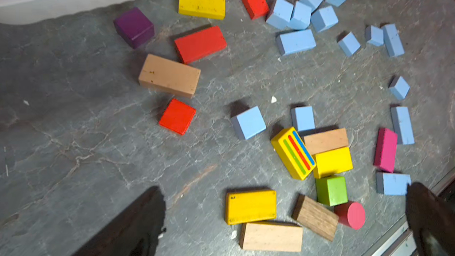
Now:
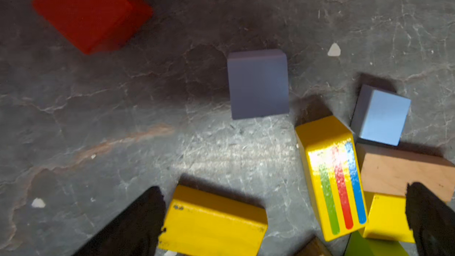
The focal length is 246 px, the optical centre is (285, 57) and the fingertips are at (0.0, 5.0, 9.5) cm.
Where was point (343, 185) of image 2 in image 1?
[299, 151]
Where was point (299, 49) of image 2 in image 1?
[259, 105]
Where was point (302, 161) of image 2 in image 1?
[279, 153]
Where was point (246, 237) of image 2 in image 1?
[268, 200]
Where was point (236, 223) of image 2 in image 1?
[262, 194]
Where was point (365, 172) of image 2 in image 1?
[307, 145]
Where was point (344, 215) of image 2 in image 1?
[305, 164]
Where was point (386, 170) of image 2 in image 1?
[315, 141]
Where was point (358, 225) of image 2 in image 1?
[313, 166]
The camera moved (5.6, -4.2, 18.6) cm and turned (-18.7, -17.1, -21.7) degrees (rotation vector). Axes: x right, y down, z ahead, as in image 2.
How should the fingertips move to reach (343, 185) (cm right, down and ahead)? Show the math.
Same point in image 1: (299, 151)
Lens distortion: small
Without the rotation = (299, 151) rotated by (18.7, 17.1, 21.7) degrees = (350, 82)
Shift in y = 82 - 185 = -103 px
Pixels from centre = 82 - 57 = 25 px
Depth = (focal length · move down - pixels from centre · move ahead) / shift = (246 · (-4.2) - 25 · 18.6) / (-103) = (-1033.2 - 465) / (-103) = -1498.2 / (-103) = 14.5 cm
Right of the camera ≈ 3.5 cm
Down from the camera ≈ 7.2 cm
From the fingertips = (right, down, depth) - fingertips = (3.5, 7.2, 14.5) - (0.0, 5.0, 9.5) = (3.5, 2.2, 5.0) cm
Would closing now pinch that exact spot? no
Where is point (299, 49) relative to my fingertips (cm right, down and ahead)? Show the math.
Same point in image 1: (259, 105)
Lens distortion: small
Without the rotation = (259, 105) rotated by (18.7, 17.1, 21.7) degrees = (331, 26)
Shift in x = 331 - 299 = 32 px
Pixels from centre = 331 - 285 = 46 px
Depth = (focal length · move right - pixels from centre · move ahead) / shift = (246 · 5.6 - 46 · 18.6) / 32 = (1377.6 - 855.6) / 32 = 522 / 32 = 16.3 cm
Right of the camera = (x - centre x) · depth / focal length = (299 - 285) · 16.3 / 246 = 0.9 cm
Down from the camera = (y - centre y) · depth / focal length = (49 - 57) · 16.3 / 246 = -0.5 cm
From the fingertips = (right, down, depth) - fingertips = (0.9, -0.5, 16.3) - (0.0, 5.0, 9.5) = (0.9, -5.5, 6.8) cm
Would closing now pinch that exact spot? no
